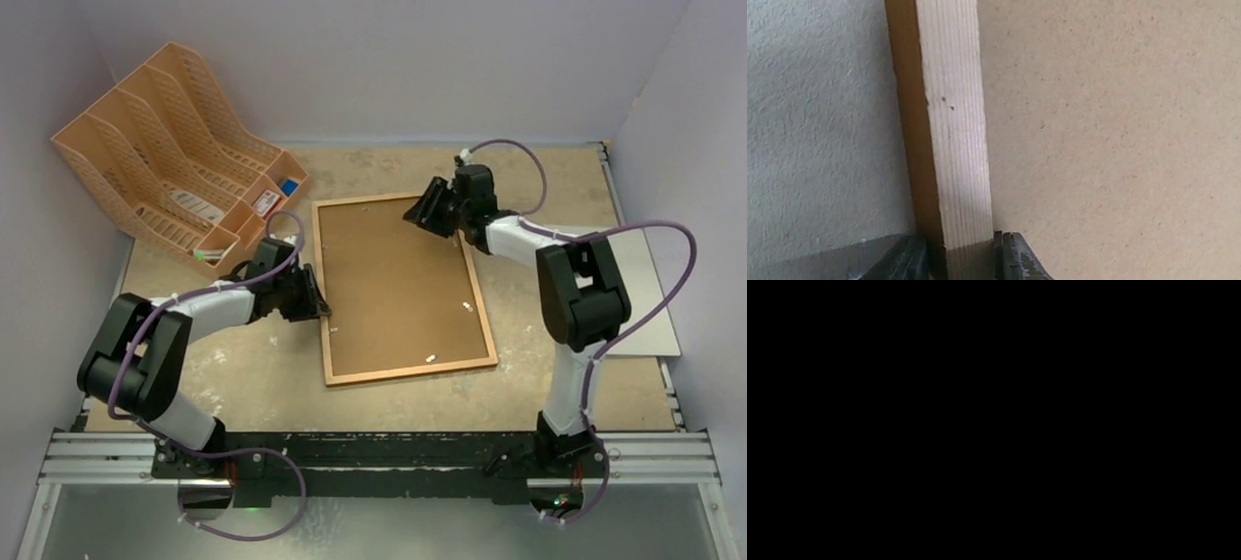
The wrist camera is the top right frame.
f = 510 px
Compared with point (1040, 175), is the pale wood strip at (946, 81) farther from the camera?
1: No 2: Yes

1

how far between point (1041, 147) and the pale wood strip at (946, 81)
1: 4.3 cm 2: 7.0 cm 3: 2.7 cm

1

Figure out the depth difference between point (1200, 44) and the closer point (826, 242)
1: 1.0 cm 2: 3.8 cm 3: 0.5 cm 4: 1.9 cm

2

